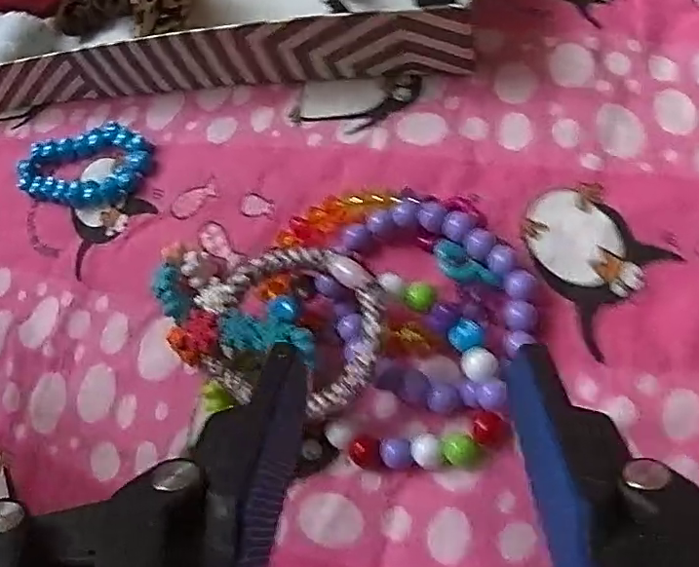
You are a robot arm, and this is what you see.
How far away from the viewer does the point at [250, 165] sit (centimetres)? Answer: 22.9 cm.
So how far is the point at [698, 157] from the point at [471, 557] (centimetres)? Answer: 15.4 cm.
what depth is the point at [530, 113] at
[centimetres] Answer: 20.9 cm.
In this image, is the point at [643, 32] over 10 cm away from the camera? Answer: Yes.
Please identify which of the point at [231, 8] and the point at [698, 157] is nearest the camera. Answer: The point at [698, 157].
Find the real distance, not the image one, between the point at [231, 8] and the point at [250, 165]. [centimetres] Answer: 10.2 cm.
